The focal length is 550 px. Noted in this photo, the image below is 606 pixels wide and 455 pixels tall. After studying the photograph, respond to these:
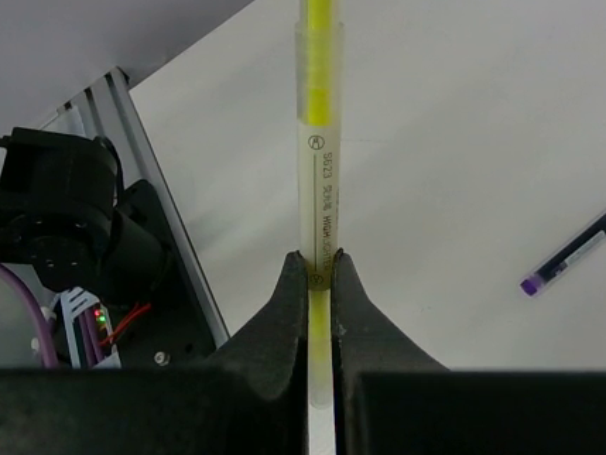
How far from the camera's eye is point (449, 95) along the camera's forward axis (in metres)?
0.424

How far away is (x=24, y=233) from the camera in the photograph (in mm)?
346

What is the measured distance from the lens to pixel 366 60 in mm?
484

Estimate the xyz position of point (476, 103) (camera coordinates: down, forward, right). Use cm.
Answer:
(-9.4, 41.0, 13.2)

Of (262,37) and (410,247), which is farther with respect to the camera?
(262,37)

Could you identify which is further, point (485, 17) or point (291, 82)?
point (291, 82)

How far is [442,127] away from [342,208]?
0.321 feet

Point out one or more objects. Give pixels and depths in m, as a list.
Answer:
- pale yellow pen (319, 64): 0.110 m

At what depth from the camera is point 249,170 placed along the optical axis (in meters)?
0.479

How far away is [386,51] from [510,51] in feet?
0.357

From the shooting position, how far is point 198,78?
57.8 centimetres

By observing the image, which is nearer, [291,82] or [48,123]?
[291,82]

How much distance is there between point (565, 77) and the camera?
387mm

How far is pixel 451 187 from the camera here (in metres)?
0.385

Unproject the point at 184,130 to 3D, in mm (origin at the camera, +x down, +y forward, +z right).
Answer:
(-95, 544, -116)

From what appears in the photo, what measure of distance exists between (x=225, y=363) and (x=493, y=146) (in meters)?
0.347

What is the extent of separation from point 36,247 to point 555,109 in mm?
358

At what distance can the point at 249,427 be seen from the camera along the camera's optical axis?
45mm
